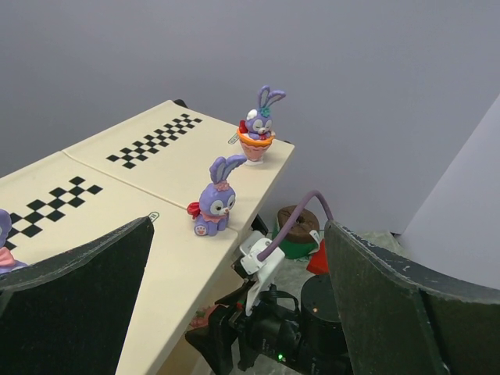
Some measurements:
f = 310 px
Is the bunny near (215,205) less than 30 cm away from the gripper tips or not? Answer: yes
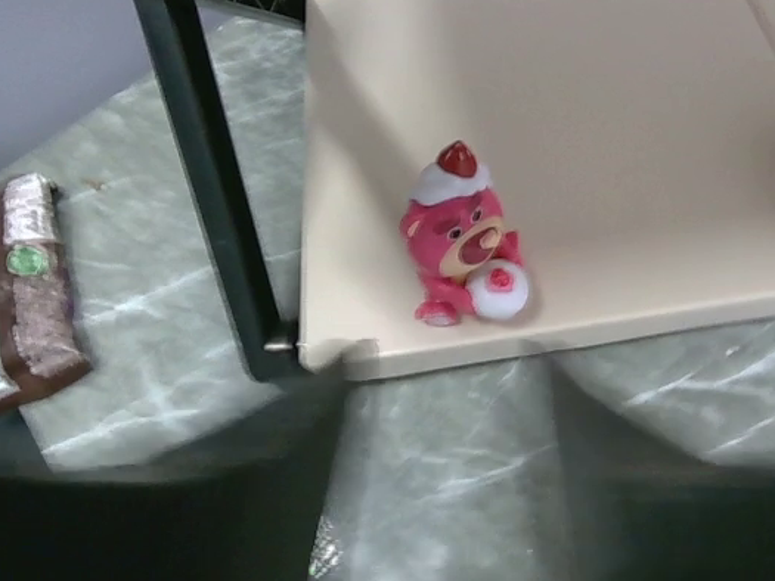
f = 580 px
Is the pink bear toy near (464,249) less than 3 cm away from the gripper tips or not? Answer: no
